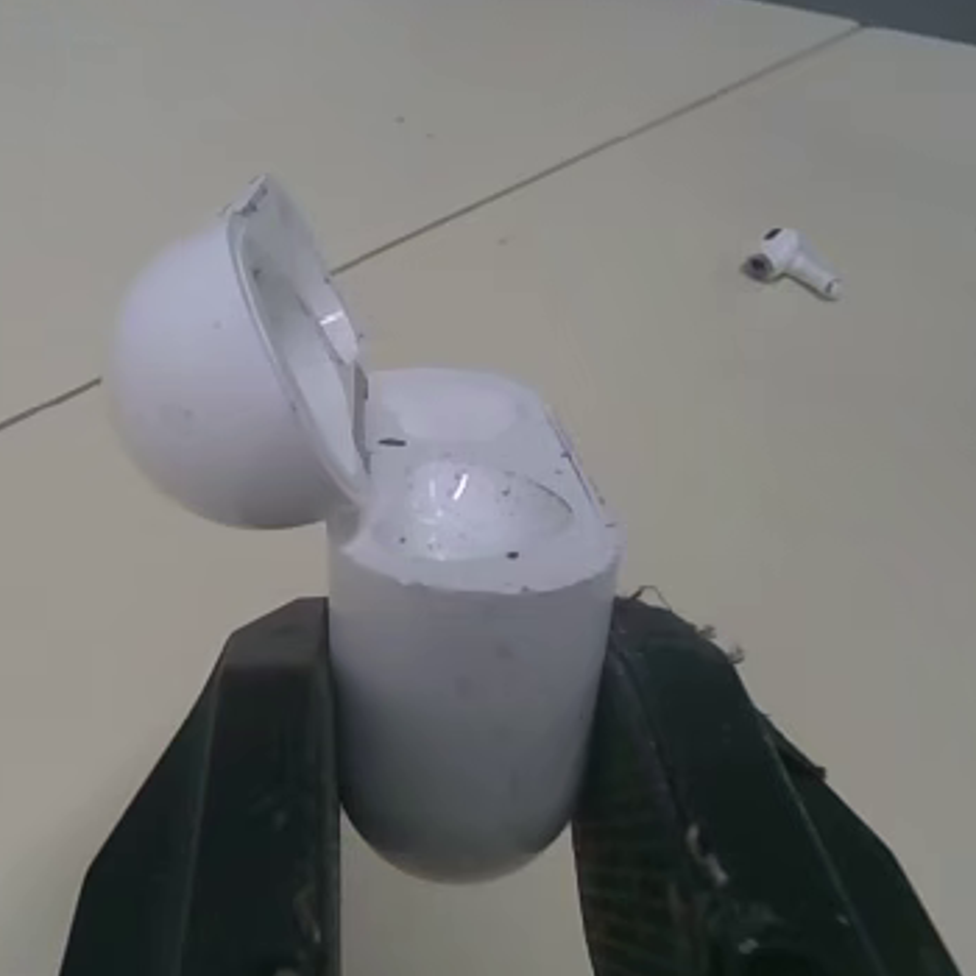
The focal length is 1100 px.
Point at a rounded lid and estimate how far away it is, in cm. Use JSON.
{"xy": [232, 375], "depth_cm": 6.9}
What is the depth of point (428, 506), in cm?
7.6
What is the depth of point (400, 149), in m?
0.409
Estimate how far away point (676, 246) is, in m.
0.351
